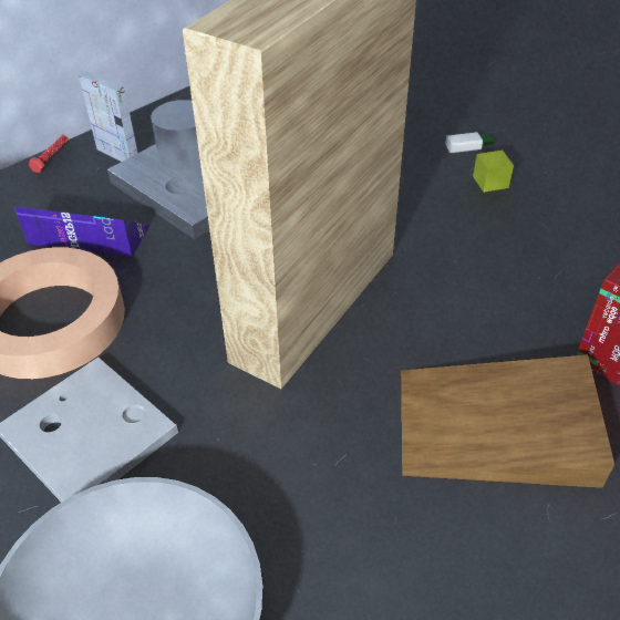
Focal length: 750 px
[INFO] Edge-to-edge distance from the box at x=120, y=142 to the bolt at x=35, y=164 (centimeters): 3.0
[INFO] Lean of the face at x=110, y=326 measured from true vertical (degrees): 0
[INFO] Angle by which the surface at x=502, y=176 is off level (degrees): 90
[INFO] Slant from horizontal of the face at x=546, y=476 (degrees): 90
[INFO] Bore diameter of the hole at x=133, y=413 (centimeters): 1.5
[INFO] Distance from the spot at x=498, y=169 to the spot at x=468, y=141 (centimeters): 6.5
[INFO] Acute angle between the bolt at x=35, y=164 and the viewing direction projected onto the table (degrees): 20
